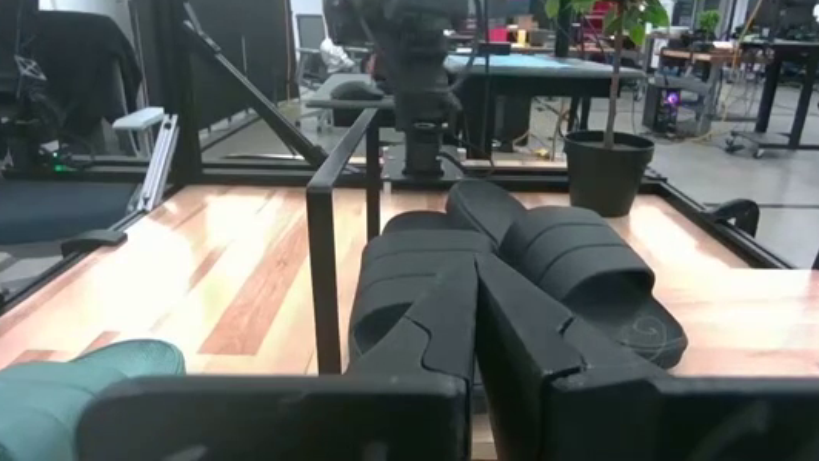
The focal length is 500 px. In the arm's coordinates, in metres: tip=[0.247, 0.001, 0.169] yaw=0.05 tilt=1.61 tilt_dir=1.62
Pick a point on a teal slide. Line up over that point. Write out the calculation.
Teal slide: pixel (3, 420)
Spot straight below the gripper: below the image
Error right in the image ~ -0.200 m
Error up in the image ~ 0.090 m
Image right, in the arm's axes = (cos(yaw), sin(yaw)) = (cos(0.05), sin(0.05)) = (0.999, 0.050)
Image up, in the arm's axes = (-sin(yaw), cos(yaw)) = (-0.050, 0.999)
Move = error right * image right + error up * image up = -0.200 * (0.999, 0.050) + 0.090 * (-0.050, 0.999) = (-0.204, 0.080) m
New position = tip + move = (0.247, 0.001) + (-0.204, 0.080) = (0.043, 0.081) m
Distance to move = sqrt((-0.204)**2 + 0.080**2) = 0.219 m
Lined up already (within 0.02 m)? 0.219 >= 0.02, so no
